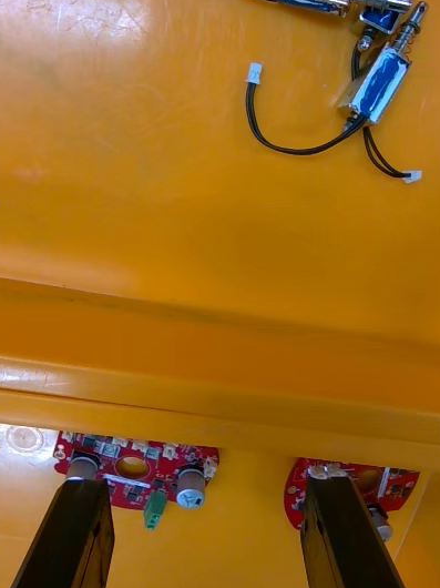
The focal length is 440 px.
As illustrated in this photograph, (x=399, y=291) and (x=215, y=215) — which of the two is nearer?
(x=215, y=215)

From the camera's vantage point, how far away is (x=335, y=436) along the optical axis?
0.610ft

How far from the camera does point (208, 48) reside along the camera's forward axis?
18.9 centimetres

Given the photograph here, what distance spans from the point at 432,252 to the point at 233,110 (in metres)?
0.126

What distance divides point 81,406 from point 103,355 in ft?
0.072

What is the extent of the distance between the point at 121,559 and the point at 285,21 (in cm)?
32.7

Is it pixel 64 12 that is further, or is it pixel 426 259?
pixel 426 259

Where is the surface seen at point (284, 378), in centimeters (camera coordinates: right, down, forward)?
(2.7, 3.6, 18.7)

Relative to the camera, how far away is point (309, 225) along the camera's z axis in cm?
22.0

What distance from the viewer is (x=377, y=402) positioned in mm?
185

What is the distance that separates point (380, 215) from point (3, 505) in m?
0.279

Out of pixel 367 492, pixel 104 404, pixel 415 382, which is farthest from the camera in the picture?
pixel 367 492

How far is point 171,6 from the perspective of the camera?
182 millimetres

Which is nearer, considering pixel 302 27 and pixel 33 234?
pixel 302 27

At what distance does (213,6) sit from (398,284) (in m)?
0.162

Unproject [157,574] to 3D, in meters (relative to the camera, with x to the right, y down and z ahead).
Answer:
(-0.042, 0.190, 0.296)

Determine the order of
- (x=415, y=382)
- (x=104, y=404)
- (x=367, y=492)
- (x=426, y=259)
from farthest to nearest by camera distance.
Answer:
(x=367, y=492)
(x=426, y=259)
(x=415, y=382)
(x=104, y=404)

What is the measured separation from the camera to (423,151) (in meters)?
0.211

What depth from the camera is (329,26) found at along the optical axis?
189mm

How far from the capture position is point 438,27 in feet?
0.632

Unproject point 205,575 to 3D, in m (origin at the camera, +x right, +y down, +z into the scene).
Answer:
(-0.010, 0.192, 0.298)

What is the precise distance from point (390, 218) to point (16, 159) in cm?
18.5

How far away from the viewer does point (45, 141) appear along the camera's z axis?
7.79 inches
